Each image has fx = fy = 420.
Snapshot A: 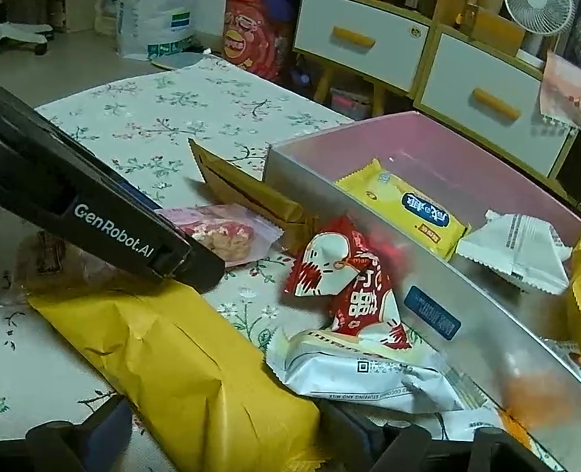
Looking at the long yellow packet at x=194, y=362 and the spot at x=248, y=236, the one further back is the spot at x=248, y=236.
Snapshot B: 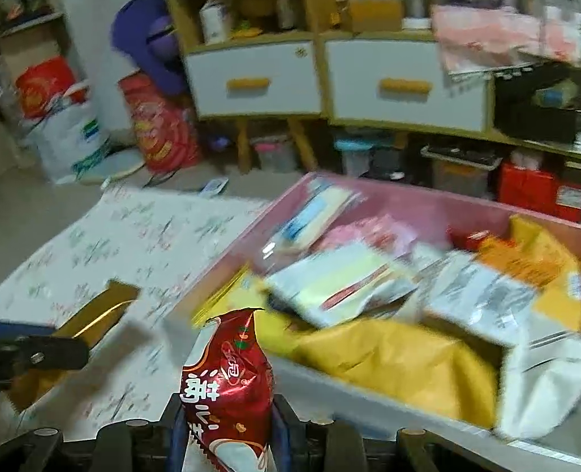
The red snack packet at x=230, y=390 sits 4.5 in from the camera.
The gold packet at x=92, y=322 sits 8.0 in from the camera.
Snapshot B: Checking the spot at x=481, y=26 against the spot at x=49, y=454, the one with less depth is the spot at x=49, y=454.
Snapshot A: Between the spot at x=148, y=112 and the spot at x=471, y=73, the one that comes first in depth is the spot at x=148, y=112.
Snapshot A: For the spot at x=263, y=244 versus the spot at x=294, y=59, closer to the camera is the spot at x=263, y=244.
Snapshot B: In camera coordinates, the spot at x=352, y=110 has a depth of 38.2 in.
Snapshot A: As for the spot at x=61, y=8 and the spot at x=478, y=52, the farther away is the spot at x=61, y=8.
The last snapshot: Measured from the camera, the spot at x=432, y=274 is 9.1 in away.
